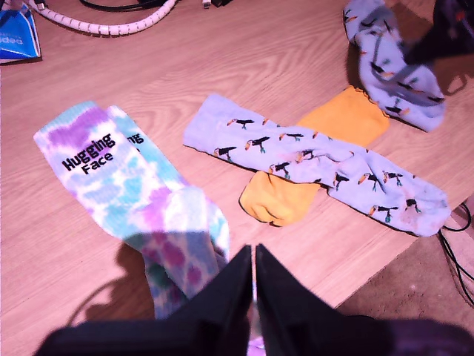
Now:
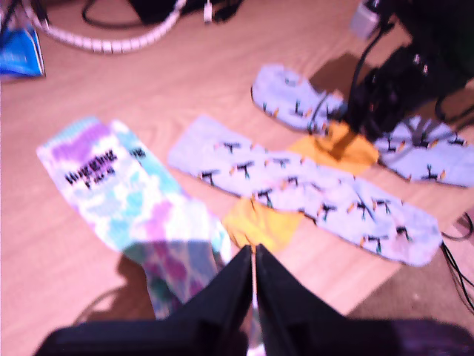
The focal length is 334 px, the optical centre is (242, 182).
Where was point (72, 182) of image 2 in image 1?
[70, 168]
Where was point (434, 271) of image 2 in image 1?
[432, 261]
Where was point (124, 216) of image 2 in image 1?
[122, 202]
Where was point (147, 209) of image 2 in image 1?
[145, 195]
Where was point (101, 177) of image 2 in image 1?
[98, 163]
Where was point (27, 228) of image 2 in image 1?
[24, 214]
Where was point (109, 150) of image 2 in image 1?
[107, 136]
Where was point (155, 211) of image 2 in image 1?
[153, 197]
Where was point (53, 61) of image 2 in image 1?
[50, 44]
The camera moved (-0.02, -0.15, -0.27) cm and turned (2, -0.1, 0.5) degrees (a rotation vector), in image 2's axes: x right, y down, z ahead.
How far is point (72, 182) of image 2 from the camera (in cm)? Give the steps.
Same point in image 1: (70, 168)
Lens distortion: small
With the camera's turn undone = (70, 168) rotated by (-2, 0.1, -0.5) degrees = (71, 181)
Shift in x = 71 - 72 = -1 px, too small to triangulate
Depth ≈ 34.0 cm
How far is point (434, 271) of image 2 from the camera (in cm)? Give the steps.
Same point in image 1: (432, 261)
Lens distortion: small
With the camera's turn undone = (432, 261) rotated by (-2, 0.1, -0.5) degrees = (435, 272)
Shift in x = 435 - 434 = 1 px, too small to triangulate
Depth ≈ 114.8 cm
